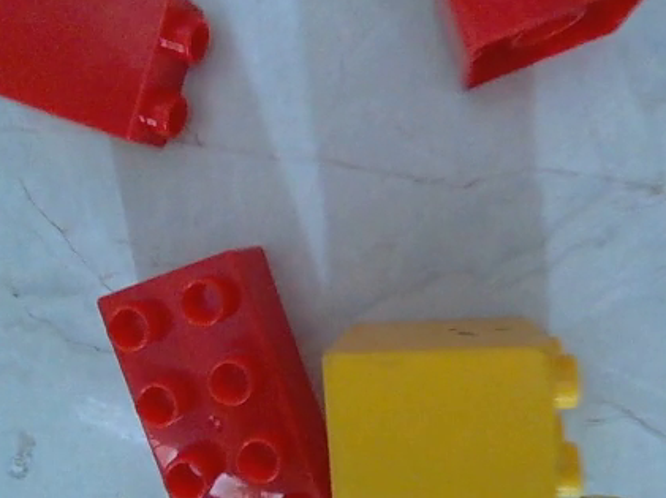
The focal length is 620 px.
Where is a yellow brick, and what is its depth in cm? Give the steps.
Position in the image: (446, 437)
Opposite edges: (328, 426), (559, 422)
Span in the image = sqrt((559 - 328)^2 + (426 - 422)^2) = 231 px
Real span ≈ 3.8 cm
Distance = focal length * real span / span in the image = 620 * 3.8 / 231 = 10.2 cm
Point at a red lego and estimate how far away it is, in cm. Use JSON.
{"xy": [90, 41], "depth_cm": 12.3}
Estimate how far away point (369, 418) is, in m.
0.11
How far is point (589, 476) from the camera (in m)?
0.13
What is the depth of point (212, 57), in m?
0.14
